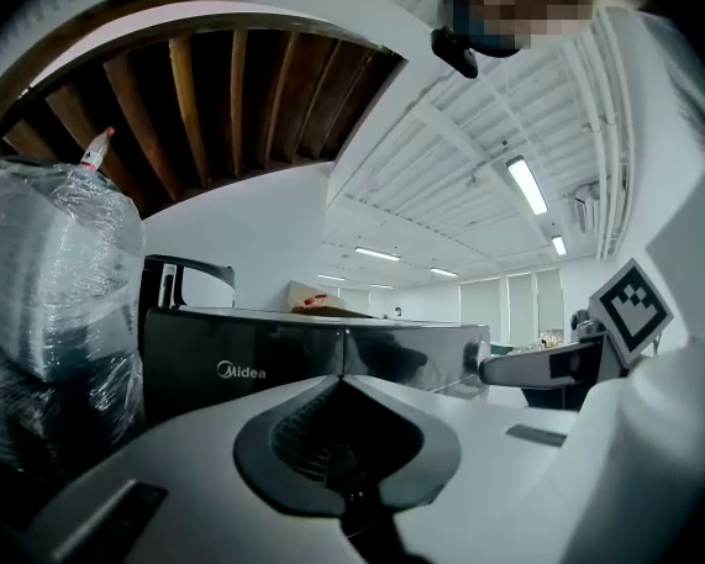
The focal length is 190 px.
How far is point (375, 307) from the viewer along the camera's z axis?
260.71 inches

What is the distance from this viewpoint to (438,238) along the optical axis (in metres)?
3.643

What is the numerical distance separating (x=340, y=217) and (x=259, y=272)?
199.6 cm

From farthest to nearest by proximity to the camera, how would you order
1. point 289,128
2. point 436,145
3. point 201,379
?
point 436,145, point 289,128, point 201,379

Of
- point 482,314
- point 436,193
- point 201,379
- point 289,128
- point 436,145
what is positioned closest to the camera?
point 201,379

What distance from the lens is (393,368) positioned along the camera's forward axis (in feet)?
0.688

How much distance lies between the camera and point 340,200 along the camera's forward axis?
8.531ft

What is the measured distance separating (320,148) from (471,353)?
1944 millimetres

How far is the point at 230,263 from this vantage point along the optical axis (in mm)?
1313

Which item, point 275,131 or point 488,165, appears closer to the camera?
point 275,131

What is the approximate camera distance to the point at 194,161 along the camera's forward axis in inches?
34.40

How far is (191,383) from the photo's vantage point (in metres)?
0.120

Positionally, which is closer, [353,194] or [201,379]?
[201,379]

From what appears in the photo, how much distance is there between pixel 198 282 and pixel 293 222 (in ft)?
3.396

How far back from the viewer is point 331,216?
9.907 ft

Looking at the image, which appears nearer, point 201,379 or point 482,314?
point 201,379

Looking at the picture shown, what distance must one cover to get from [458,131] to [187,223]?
8.097ft

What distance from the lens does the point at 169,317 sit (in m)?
0.123

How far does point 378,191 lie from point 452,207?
1.206 metres

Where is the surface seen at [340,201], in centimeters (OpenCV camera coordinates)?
(-16.9, -117.5, 260.7)

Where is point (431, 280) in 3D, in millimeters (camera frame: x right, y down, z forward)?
(2628, -48, 6024)

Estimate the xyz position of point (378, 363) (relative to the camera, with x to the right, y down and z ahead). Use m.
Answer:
(0.030, 0.093, 0.202)

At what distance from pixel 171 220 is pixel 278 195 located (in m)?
0.954
